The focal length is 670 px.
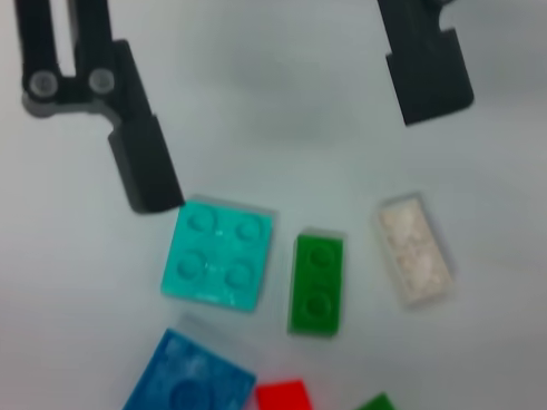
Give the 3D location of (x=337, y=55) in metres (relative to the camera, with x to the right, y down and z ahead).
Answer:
(0.024, -0.057, 0.257)

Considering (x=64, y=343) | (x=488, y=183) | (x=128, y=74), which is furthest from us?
(x=488, y=183)

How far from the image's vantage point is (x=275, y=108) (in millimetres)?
248

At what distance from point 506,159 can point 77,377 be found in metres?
0.17

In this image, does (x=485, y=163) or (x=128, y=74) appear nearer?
(x=128, y=74)

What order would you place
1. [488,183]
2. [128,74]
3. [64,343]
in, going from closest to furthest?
[128,74], [64,343], [488,183]

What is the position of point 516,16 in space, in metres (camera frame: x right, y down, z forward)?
(0.096, -0.075, 0.268)

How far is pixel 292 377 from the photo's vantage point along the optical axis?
0.22m

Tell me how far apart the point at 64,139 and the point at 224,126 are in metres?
0.06

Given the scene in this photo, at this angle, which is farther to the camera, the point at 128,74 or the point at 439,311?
the point at 439,311

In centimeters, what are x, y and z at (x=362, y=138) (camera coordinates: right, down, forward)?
(3.3, -2.4, 24.7)

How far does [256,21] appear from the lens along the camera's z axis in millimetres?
258

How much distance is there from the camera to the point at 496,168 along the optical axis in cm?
24.8

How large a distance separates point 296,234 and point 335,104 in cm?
5.3

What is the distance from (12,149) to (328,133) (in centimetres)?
11.2

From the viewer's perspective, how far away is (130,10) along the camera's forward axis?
256 mm

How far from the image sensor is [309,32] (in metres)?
0.26

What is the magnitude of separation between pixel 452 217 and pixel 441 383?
0.188 ft

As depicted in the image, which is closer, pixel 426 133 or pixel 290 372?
pixel 290 372

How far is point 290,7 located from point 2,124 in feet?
0.38

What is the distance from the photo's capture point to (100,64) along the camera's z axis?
13.3 cm

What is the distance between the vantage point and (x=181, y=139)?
0.792 feet

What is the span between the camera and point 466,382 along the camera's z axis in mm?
224
